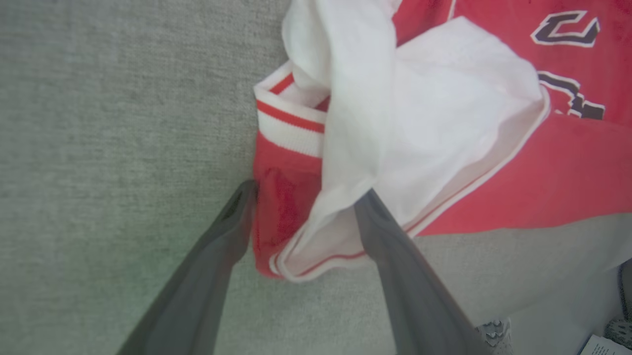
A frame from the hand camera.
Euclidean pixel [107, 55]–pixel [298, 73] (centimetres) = 6.6
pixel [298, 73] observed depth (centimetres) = 9.2
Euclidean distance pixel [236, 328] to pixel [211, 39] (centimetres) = 12.7
